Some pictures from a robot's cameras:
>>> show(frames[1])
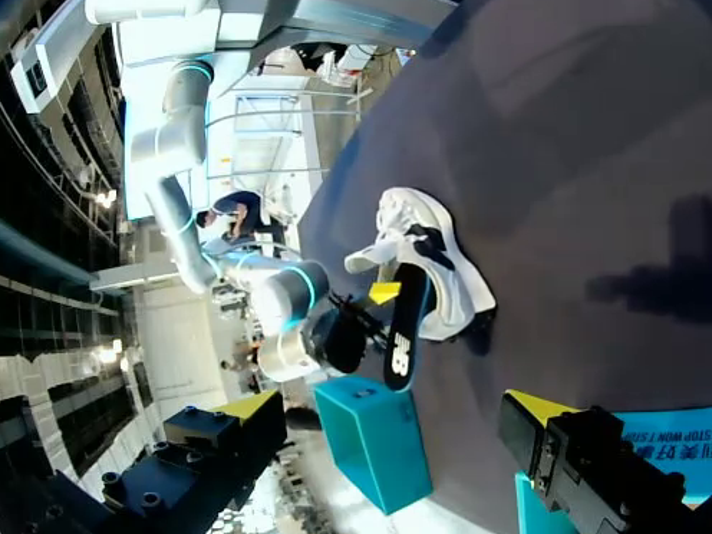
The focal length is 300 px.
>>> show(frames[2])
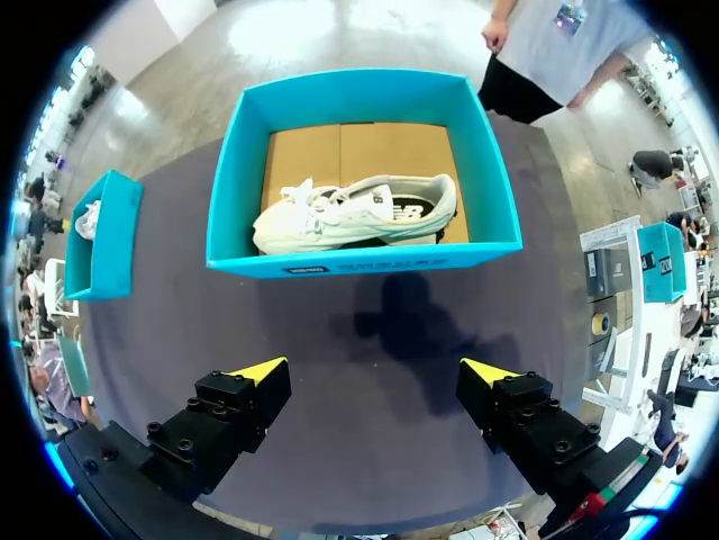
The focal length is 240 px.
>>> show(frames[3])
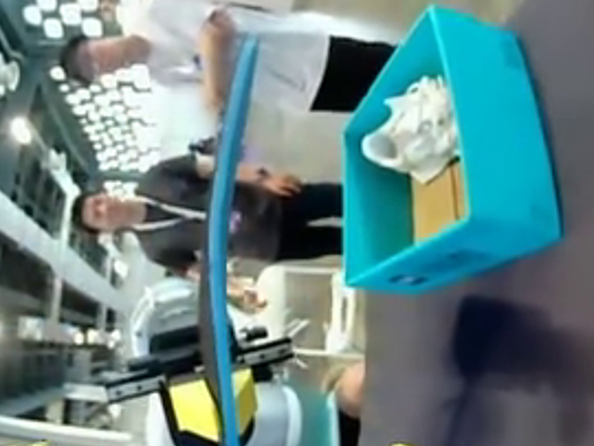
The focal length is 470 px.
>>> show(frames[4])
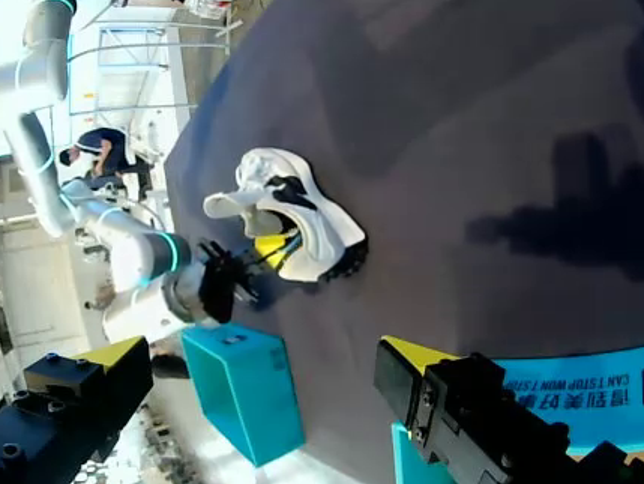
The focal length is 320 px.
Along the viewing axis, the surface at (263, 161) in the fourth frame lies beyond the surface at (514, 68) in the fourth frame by two hundred eighty-one millimetres.
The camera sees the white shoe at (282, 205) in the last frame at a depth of four hundred thirty-seven millimetres.
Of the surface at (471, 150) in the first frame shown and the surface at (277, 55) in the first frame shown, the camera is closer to the surface at (471, 150) in the first frame shown.
